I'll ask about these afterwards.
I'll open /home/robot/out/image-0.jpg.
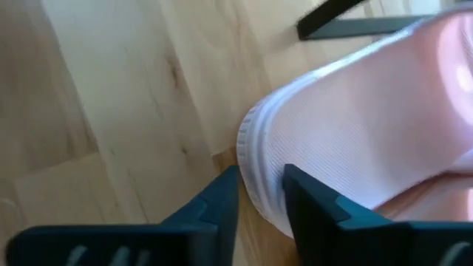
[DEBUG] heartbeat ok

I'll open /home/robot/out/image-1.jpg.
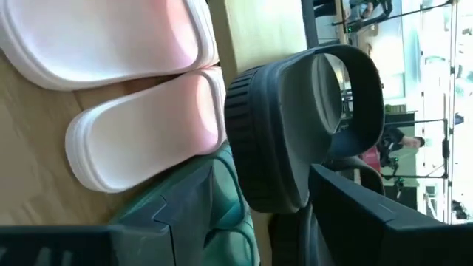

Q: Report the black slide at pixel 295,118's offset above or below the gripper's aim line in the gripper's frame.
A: Should be 0.007 m up.
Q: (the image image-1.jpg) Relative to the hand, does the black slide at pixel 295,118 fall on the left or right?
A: Right, as far as I can tell.
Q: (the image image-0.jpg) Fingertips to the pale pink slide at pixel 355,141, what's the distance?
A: 0.058 m, roughly.
